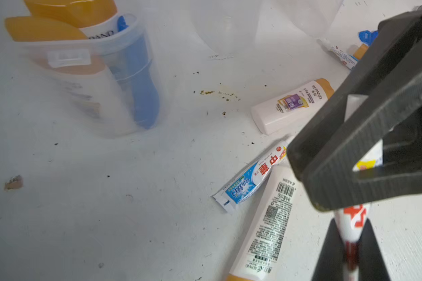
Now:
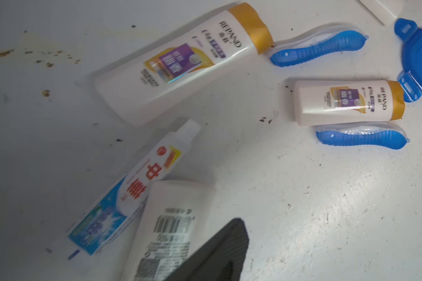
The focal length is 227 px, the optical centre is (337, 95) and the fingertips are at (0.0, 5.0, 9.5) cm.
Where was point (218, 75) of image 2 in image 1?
[309, 113]
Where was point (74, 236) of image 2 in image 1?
[228, 191]
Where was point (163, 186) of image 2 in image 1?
[280, 167]
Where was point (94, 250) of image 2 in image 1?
[238, 201]
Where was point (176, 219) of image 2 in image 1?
[287, 187]
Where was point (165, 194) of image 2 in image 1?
[282, 171]
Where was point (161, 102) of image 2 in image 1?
[283, 121]
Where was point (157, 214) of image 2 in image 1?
[278, 181]
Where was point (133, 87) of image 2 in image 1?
[272, 111]
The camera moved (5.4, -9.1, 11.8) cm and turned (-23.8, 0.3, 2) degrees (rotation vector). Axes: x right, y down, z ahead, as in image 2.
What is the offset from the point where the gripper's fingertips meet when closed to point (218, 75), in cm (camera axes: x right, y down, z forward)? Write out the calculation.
Same point in image 1: (309, 113)
Lens distortion: small
Corrected for the turn = (309, 113) rotated by (23.8, -0.3, -2) degrees = (305, 17)
Disparity in x = 305 - 218 = 87 px
Pixels from centre = 305 - 337 = -32 px
Depth = (focal length · move right - pixels from centre · move ahead) / disparity = (227 · 5.4 - (-32) · 11.8) / 87 = (1225.8 - (-377.6)) / 87 = 1603.4 / 87 = 18.4 cm
Right of the camera ≈ -9.7 cm
Down from the camera ≈ -1.5 cm
From the fingertips = (right, down, depth) - fingertips = (-9.7, -1.5, 18.4) - (0.0, 5.0, 9.5) = (-9.7, -6.5, 8.9) cm
Between the fingers? no
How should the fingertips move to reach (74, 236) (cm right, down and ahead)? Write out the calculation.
Same point in image 1: (228, 191)
Lens distortion: small
Corrected for the turn = (228, 191) rotated by (23.8, -0.3, -2) degrees = (237, 95)
Disparity in x = 237 - 74 = 163 px
Pixels from centre = 237 - 337 = -100 px
Depth = (focal length · move right - pixels from centre · move ahead) / disparity = (227 · 5.4 - (-100) · 11.8) / 163 = (1225.8 - (-1180)) / 163 = 2405.8 / 163 = 14.8 cm
Right of the camera ≈ -17.3 cm
Down from the camera ≈ 8.6 cm
From the fingertips = (right, down, depth) - fingertips = (-17.3, 8.6, 14.8) - (0.0, 5.0, 9.5) = (-17.3, 3.6, 5.3) cm
Between the fingers? no
